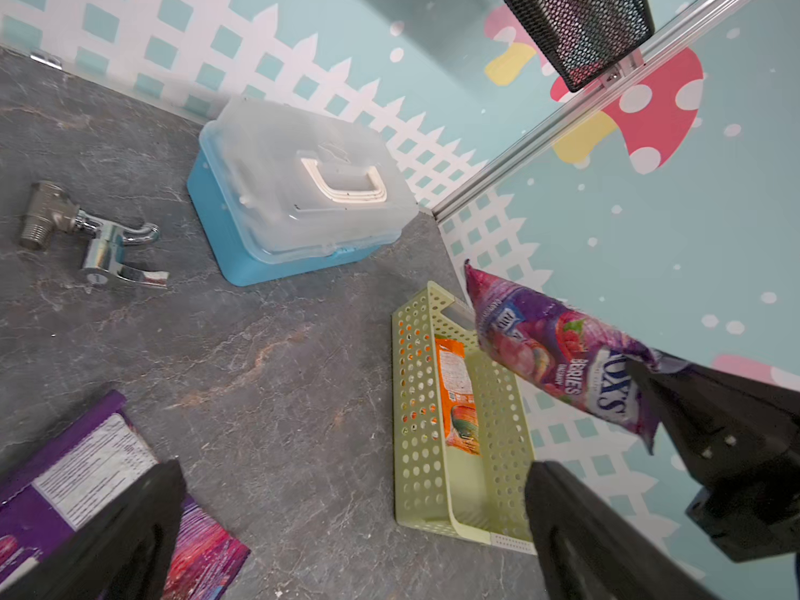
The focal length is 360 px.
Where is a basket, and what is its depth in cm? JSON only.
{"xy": [481, 489], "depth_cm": 52.3}
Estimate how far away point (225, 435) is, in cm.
32.5
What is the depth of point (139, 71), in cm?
44.4
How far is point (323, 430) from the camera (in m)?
0.395
